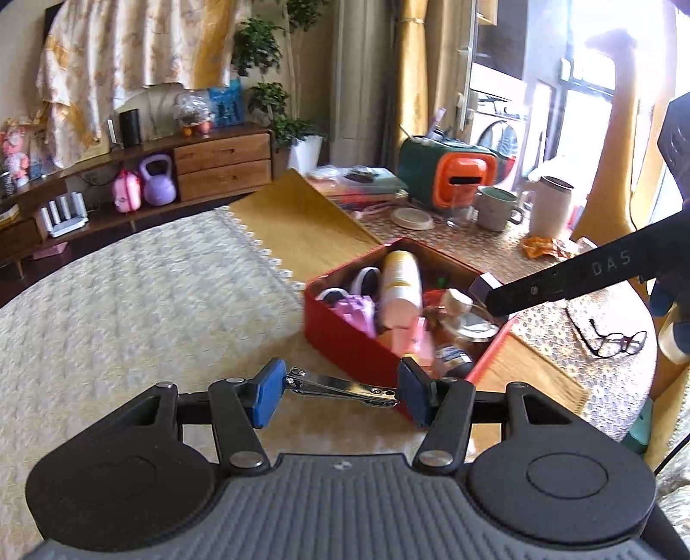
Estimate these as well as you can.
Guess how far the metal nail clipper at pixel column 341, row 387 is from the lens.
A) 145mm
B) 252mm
A)
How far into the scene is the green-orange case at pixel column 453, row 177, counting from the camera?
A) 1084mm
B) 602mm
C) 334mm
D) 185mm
B)
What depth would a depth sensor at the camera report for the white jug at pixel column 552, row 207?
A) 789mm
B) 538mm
B)
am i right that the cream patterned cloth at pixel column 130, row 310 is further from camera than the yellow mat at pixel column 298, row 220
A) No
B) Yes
A)
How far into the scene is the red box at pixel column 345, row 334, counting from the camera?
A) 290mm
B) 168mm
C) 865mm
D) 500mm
A)
